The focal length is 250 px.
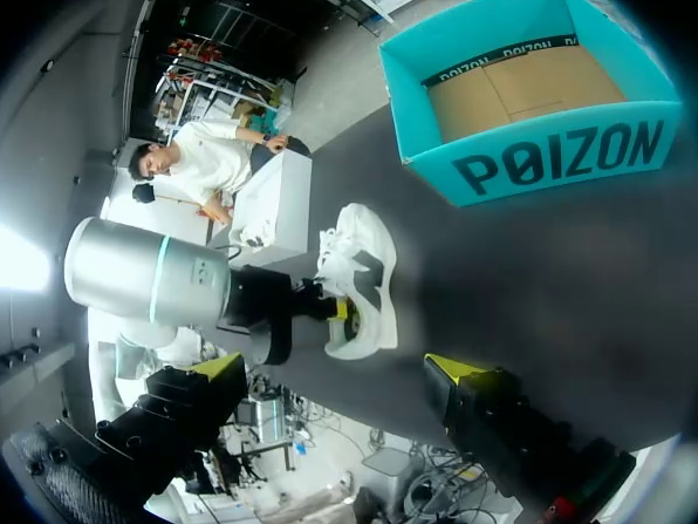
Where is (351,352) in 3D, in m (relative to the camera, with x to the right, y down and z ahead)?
(0.005, 0.140, 0.368)

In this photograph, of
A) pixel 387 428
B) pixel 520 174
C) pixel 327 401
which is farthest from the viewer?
pixel 327 401

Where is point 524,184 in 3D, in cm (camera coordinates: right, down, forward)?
(23.8, -10.6, 26.2)

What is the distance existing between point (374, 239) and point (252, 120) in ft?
10.475

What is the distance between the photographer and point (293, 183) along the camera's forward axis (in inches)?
24.68

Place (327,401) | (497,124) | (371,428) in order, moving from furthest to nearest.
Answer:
(371,428) → (327,401) → (497,124)

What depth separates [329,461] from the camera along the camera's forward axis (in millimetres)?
1461

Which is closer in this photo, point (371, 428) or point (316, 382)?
point (316, 382)

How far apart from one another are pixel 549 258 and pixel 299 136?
271.5 centimetres

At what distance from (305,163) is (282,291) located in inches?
19.60

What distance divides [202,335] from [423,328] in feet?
5.565

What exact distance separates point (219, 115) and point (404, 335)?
355.0cm

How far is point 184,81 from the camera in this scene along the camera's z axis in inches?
78.59

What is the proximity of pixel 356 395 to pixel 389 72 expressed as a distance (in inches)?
23.68

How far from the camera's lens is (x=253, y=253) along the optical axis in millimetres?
670

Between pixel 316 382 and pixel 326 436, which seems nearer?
pixel 316 382

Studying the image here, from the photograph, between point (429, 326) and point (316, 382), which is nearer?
point (429, 326)

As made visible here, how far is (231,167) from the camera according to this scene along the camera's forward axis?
1310 mm

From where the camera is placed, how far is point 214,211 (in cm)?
143.4

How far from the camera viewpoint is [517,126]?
0.539 ft

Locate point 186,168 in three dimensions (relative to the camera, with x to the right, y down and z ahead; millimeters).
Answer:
(-962, -573, 1177)

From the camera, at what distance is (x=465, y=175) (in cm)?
26.8

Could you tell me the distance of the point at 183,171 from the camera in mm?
1186
